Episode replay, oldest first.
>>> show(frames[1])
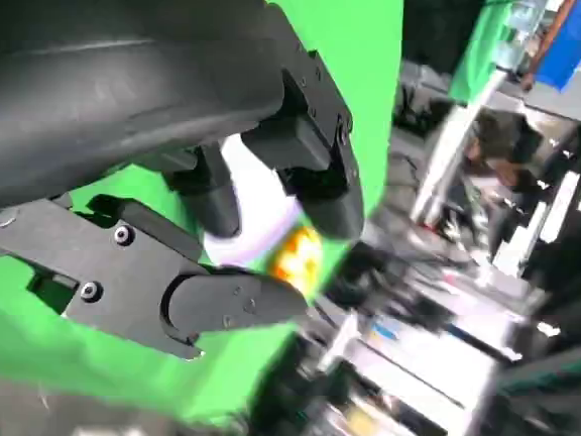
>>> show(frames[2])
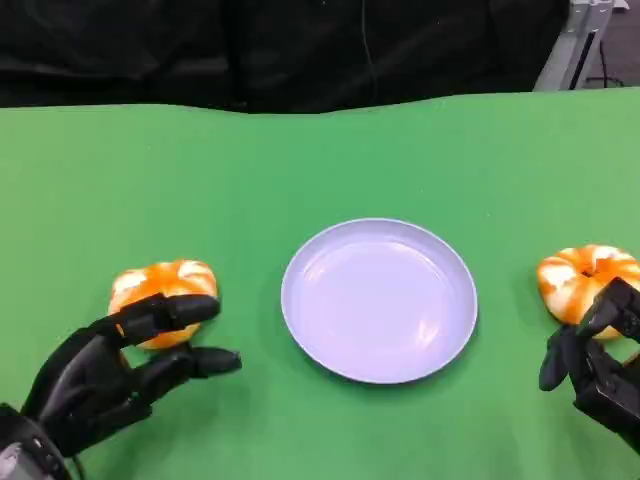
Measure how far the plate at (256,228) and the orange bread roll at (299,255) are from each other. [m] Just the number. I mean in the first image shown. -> 0.15
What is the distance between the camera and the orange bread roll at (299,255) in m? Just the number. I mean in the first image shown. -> 0.55
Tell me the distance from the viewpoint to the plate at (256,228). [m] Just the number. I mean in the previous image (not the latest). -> 0.42
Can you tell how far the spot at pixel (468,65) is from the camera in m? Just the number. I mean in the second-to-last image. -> 0.89
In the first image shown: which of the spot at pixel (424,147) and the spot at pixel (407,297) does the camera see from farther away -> spot at pixel (407,297)
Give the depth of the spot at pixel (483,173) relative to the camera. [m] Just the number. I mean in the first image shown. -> 3.35
